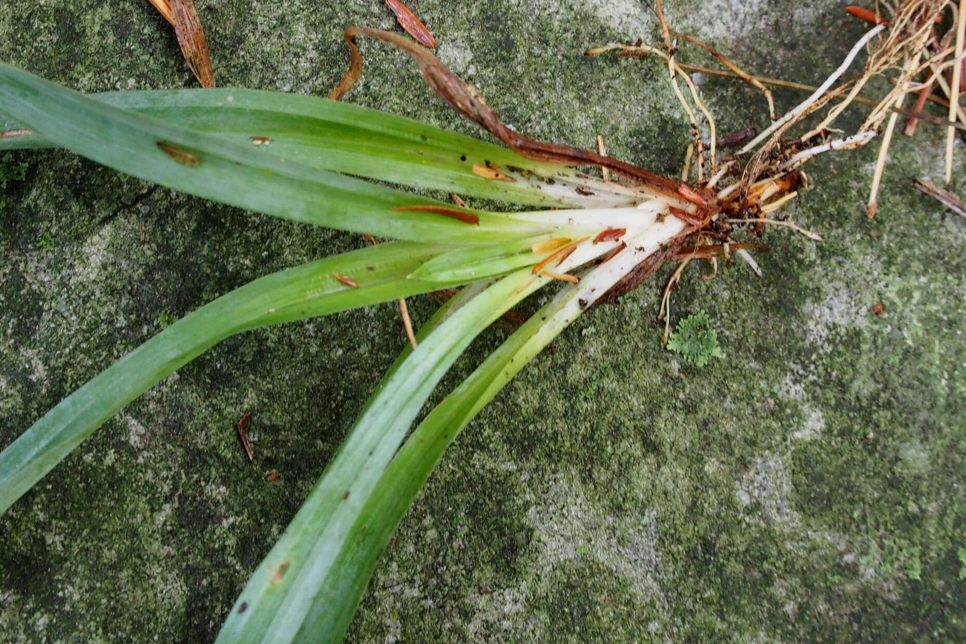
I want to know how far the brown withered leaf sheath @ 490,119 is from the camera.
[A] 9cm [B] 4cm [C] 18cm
[C]
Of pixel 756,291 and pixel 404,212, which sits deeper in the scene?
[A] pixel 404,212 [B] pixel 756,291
[B]
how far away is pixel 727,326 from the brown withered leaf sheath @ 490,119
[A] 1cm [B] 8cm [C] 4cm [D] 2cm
[B]
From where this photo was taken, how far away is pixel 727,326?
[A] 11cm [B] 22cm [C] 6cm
[B]
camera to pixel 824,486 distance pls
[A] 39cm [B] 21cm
[B]
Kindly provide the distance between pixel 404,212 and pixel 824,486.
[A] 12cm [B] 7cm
[A]
